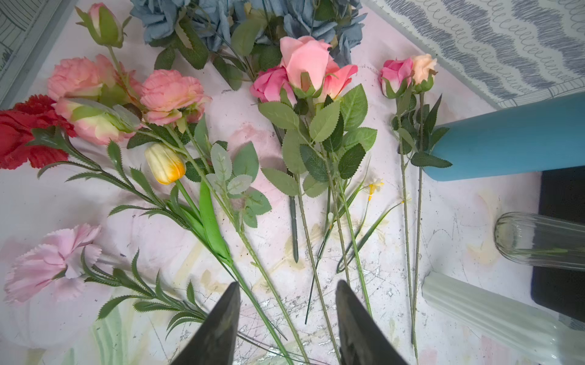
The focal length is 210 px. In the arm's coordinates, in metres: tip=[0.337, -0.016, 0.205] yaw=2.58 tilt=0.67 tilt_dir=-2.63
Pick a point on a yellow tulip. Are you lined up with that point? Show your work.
Yellow tulip: at (164, 162)
Going straight down, the gripper lands at: (240, 236)
Offset right in the picture ≈ -0.083 m
Offset up in the picture ≈ 0.079 m
Picture right, in the arm's axes = (cos(yaw), sin(yaw)) = (cos(2.58), sin(2.58)) = (-0.846, 0.533)
Picture up, in the arm's axes = (-sin(yaw), cos(yaw)) = (-0.533, -0.846)
Move = offset right × picture right + offset up × picture up = -0.083 × (-0.846, 0.533) + 0.079 × (-0.533, -0.846) = (0.028, -0.111) m
Target = tip + move = (0.337, -0.016) + (0.028, -0.111) = (0.365, -0.127) m
Distance to move = √(0.028² + (-0.111)²) = 0.114 m
Lined up (within 0.02 m)? 0.114 ≥ 0.02, so no
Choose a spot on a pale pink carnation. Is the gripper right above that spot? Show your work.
Pale pink carnation: at (50, 262)
Going straight down, the gripper lands at: (240, 236)
Offset right in the picture ≈ -0.164 m
Offset up in the picture ≈ -0.008 m
Picture right, in the arm's axes = (cos(yaw), sin(yaw)) = (cos(2.58), sin(2.58)) = (-0.846, 0.533)
Picture up, in the arm's axes = (-sin(yaw), cos(yaw)) = (-0.533, -0.846)
Move = offset right × picture right + offset up × picture up = -0.164 × (-0.846, 0.533) + (-0.008) × (-0.533, -0.846) = (0.143, -0.081) m
Target = tip + move = (0.337, -0.016) + (0.143, -0.081) = (0.480, -0.097) m
Distance to move = √(0.143² + (-0.081)²) = 0.164 m
Lined up (within 0.02 m)? 0.164 ≥ 0.02, so no
